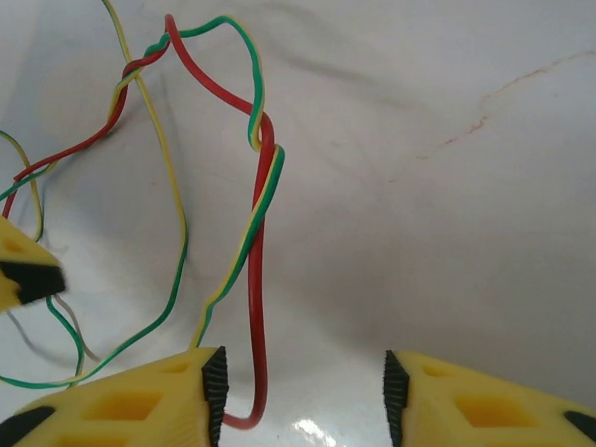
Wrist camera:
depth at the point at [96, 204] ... 20.9 cm
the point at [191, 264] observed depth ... 16.9 cm
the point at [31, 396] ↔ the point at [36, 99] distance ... 18.4 cm
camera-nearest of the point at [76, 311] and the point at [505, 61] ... the point at [505, 61]
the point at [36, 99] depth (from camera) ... 25.9 cm
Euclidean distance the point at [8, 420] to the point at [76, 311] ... 16.2 cm
